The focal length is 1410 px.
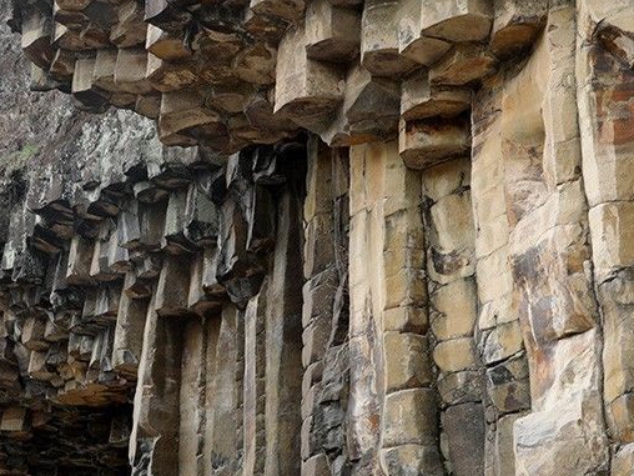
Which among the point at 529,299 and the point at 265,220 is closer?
the point at 529,299

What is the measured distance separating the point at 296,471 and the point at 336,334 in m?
2.11

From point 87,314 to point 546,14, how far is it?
40.0ft

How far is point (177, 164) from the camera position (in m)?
18.8

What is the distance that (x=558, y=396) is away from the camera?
10.3 meters

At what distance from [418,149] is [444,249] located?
92 centimetres

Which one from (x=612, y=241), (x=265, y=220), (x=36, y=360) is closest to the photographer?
(x=612, y=241)

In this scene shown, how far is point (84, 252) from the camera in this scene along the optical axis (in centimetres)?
2133

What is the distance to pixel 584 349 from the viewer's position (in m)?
10.3

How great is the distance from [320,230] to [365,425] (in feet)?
10.7

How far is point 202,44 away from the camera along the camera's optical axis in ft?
43.9

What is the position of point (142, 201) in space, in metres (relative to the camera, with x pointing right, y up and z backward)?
(-2.45, 0.51, -19.82)

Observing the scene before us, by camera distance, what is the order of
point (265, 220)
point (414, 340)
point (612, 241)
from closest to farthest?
point (612, 241)
point (414, 340)
point (265, 220)

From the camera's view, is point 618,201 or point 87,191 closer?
point 618,201

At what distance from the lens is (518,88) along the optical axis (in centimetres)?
1176

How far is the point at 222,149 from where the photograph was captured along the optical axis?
51.4 feet

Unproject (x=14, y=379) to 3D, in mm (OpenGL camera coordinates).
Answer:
(-5262, -2466, -24276)

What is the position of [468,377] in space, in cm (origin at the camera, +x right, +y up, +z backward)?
(125, -116, -1201)

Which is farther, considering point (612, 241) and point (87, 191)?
point (87, 191)

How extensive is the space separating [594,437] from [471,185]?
10.7ft

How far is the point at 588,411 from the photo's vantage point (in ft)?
32.6

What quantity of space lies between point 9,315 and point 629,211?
49.6 ft

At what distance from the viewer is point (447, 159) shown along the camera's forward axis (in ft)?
42.4
